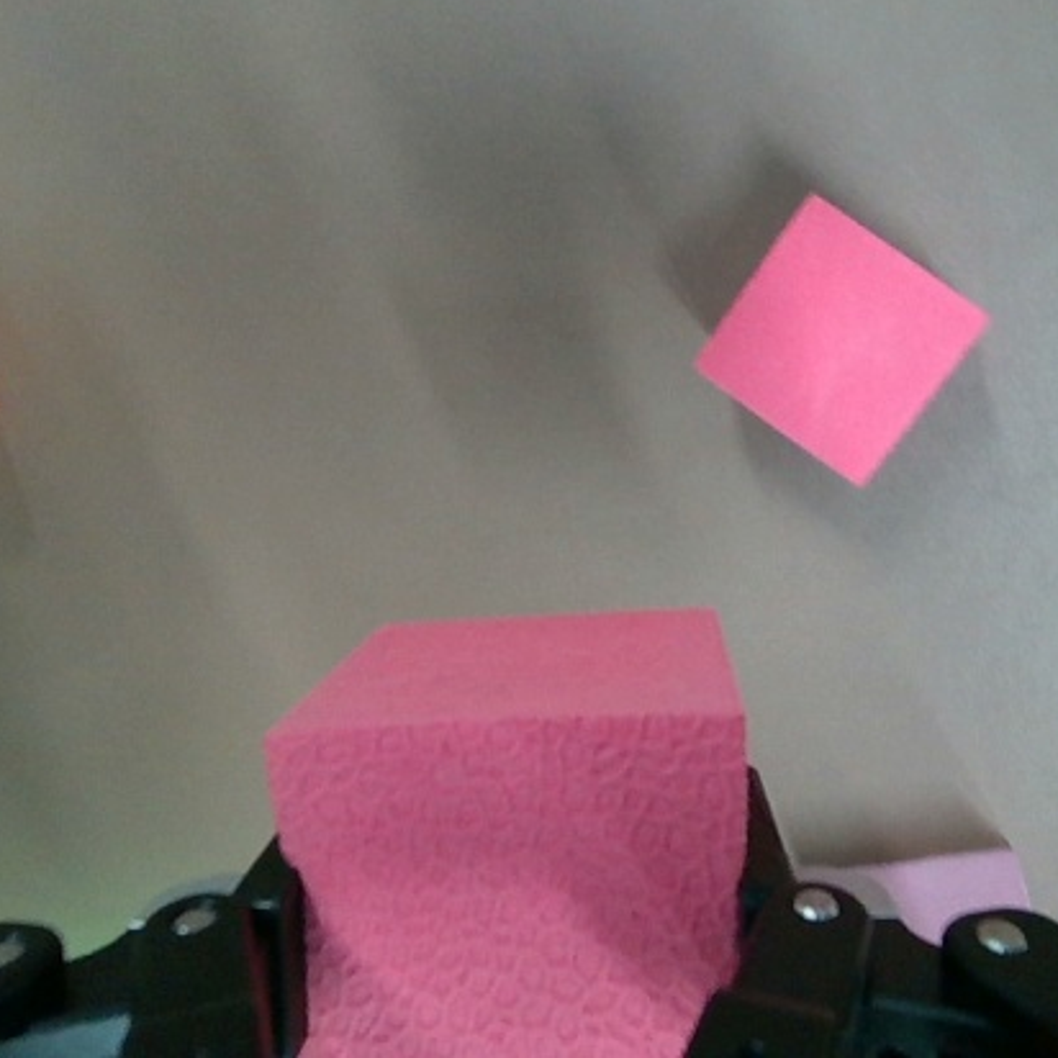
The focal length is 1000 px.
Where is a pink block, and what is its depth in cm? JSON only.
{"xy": [509, 799], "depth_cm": 11.9}
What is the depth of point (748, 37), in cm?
32.6
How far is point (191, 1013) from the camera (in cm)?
9.1
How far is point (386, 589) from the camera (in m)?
0.395
